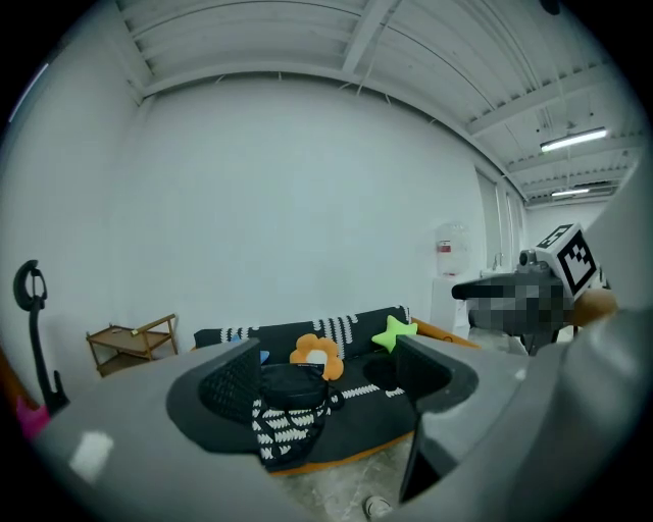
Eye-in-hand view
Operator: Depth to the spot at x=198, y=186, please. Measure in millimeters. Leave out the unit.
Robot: 743
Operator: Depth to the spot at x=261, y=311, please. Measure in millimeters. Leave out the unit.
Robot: 884
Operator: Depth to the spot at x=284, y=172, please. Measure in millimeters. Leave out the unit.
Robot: 892
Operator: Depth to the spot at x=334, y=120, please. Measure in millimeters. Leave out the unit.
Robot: 961
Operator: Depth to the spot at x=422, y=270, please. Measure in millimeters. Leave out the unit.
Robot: 1213
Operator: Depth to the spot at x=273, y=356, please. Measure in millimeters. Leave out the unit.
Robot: 792
